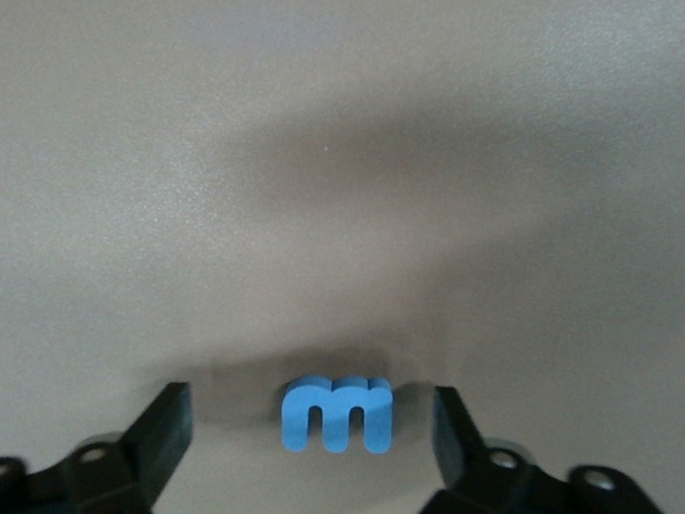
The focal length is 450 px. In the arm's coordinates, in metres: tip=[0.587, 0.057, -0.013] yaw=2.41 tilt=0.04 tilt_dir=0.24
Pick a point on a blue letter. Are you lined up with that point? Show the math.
Blue letter: pixel (343, 395)
Where the gripper would land: (312, 410)
Offset right in the image ≈ 0.012 m
Offset up in the image ≈ 0.012 m
Image right, in the arm's axes = (cos(yaw), sin(yaw)) = (cos(2.41), sin(2.41)) = (-0.744, 0.668)
Image up, in the arm's axes = (-sin(yaw), cos(yaw)) = (-0.668, -0.744)
Move = offset right × image right + offset up × image up = 0.012 × (-0.744, 0.668) + 0.012 × (-0.668, -0.744) = (-0.017, -0.001) m
Goal = tip + move = (0.587, 0.057) + (-0.017, -0.001) = (0.570, 0.056) m
Length of the move = √((-0.017)² + (-0.001)²) = 0.017 m
Lined up (within 0.02 m)? 0.017 < 0.02, so yes
